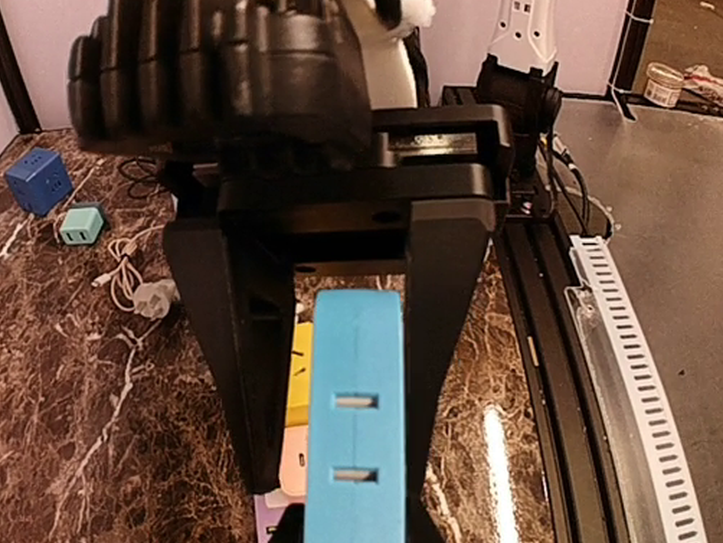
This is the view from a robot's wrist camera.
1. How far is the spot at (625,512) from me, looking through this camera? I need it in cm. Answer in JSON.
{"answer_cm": 29.9}
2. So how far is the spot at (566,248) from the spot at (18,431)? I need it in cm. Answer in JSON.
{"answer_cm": 54.9}
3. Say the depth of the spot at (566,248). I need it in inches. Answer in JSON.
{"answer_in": 19.0}
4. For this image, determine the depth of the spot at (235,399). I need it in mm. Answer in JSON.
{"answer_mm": 127}
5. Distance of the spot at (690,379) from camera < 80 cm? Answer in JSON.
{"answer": true}
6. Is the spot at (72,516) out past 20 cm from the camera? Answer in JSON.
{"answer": true}
